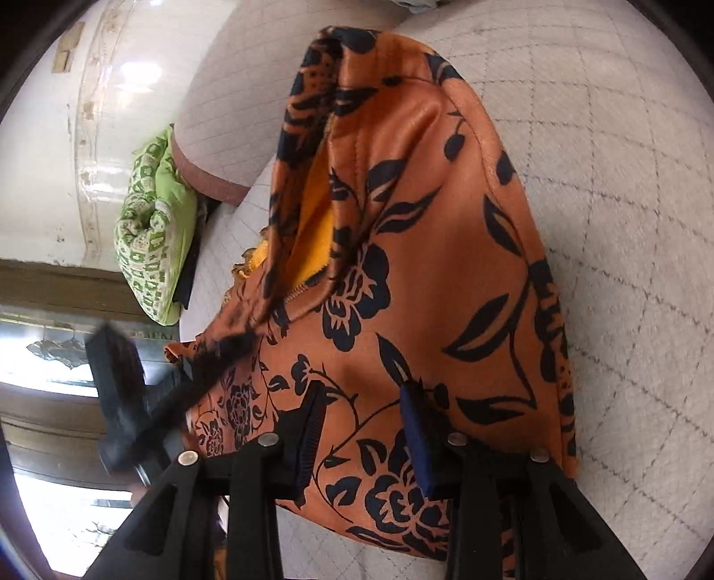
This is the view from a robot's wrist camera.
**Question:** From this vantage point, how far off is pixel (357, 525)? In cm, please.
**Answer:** Somewhere near 12.1 cm.

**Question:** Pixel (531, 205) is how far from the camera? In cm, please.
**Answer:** 10.1 cm.

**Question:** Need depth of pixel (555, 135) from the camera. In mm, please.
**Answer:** 87 mm.

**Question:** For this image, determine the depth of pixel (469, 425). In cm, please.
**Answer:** About 8.7 cm.

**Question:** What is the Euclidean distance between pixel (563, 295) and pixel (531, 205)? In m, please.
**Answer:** Approximately 0.044 m.

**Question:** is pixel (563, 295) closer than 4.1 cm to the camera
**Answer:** no

